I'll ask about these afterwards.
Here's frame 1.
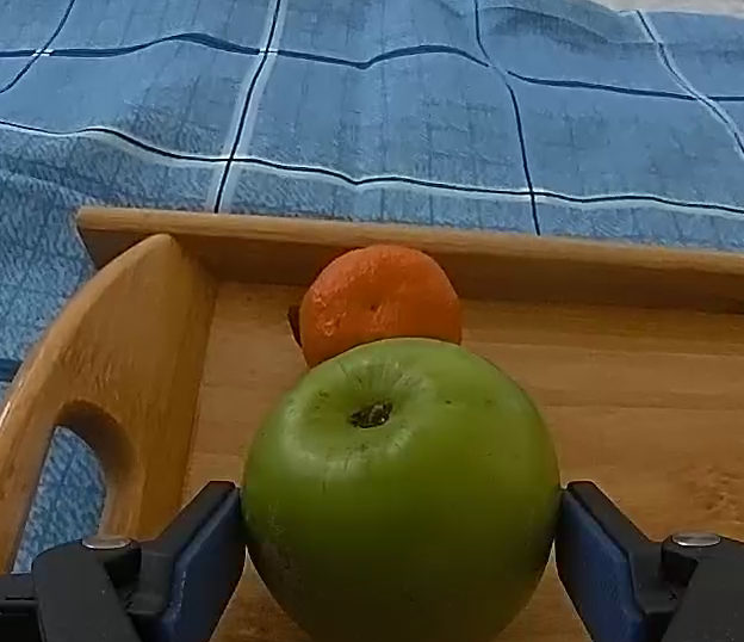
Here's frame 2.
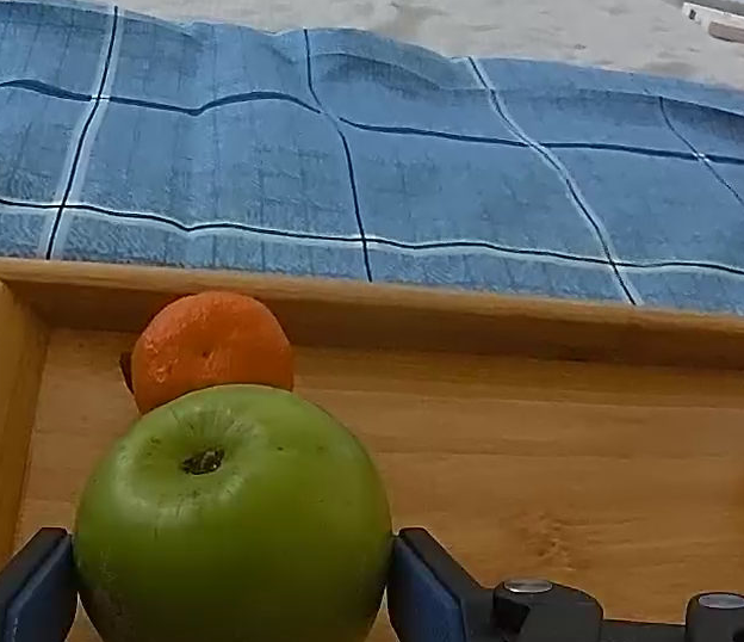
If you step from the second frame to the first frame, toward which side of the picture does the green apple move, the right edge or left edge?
right edge
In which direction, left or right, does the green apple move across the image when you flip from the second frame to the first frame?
right
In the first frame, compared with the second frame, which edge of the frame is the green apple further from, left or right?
left
